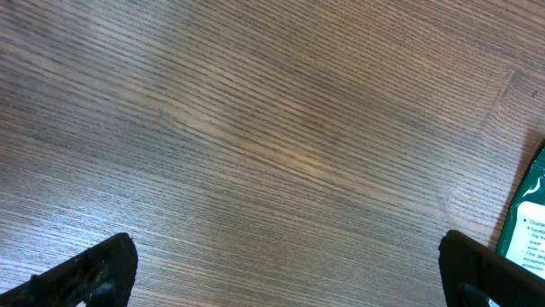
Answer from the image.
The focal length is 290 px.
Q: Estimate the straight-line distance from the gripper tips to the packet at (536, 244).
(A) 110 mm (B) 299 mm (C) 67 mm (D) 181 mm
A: (D)
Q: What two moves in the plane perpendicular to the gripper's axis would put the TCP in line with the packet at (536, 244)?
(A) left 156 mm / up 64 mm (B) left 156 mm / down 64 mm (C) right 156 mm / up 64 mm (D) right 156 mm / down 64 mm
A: (D)
